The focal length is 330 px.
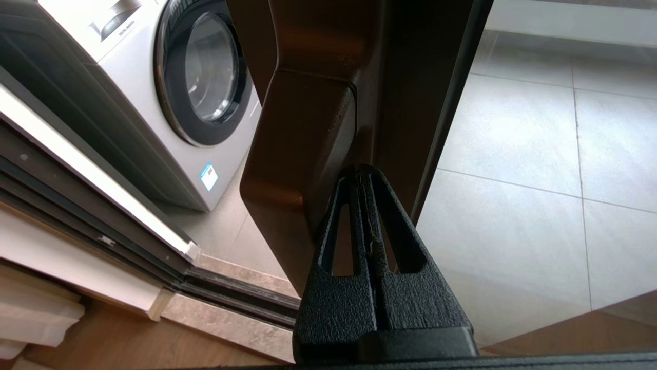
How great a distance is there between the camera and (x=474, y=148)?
1348mm

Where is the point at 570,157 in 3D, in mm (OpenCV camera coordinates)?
(950, -123, 1289)

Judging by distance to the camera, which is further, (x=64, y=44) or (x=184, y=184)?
(x=184, y=184)

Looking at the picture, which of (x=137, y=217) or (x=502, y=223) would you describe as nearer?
(x=137, y=217)

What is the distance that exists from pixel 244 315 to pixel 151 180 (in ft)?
1.848

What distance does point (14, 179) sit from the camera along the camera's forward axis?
1.876 ft

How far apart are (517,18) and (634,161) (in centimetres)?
77.7

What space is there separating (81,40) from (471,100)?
1.400 m

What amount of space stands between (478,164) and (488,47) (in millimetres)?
710

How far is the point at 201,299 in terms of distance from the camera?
110.0cm

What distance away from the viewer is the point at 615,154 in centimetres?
127.7

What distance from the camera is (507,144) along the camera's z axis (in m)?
1.343

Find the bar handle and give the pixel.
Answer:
(303, 153)

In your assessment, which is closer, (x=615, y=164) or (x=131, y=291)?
(x=131, y=291)

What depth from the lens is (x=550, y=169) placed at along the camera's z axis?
1269 millimetres

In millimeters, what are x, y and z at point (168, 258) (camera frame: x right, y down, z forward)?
(-518, 223, 1053)

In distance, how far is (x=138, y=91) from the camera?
79.4cm

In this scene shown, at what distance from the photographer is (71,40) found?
0.644m
